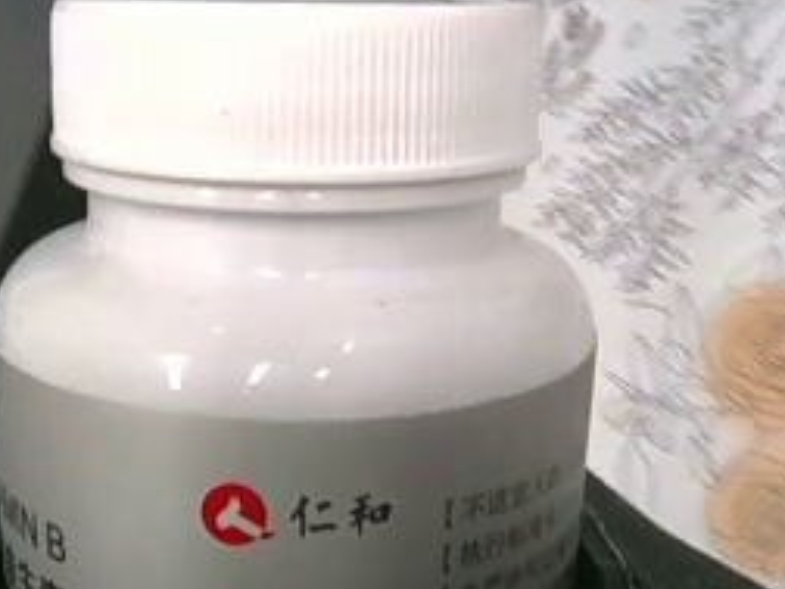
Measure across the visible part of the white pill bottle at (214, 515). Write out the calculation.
Physical size ≈ 4.5 cm
Endpoints: (1, 515), (577, 515)
Apparent size = 577 - 1 = 576 px
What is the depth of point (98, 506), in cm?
8.6
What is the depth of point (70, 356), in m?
0.086
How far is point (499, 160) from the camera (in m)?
0.087
